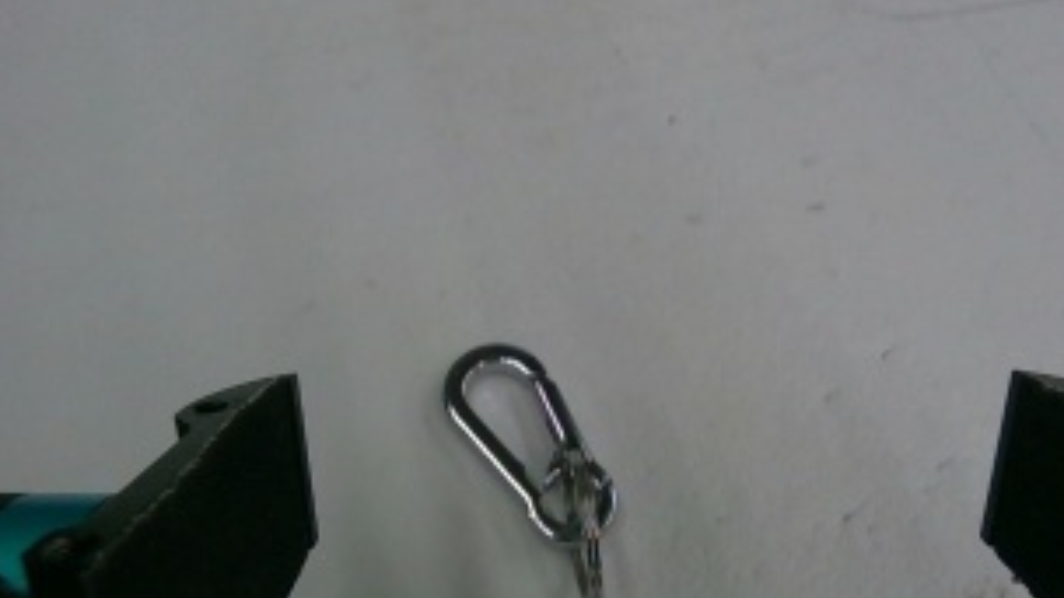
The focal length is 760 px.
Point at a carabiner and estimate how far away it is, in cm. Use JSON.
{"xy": [575, 473], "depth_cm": 15.0}
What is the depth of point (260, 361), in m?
0.165
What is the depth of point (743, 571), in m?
0.155
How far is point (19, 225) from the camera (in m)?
0.174
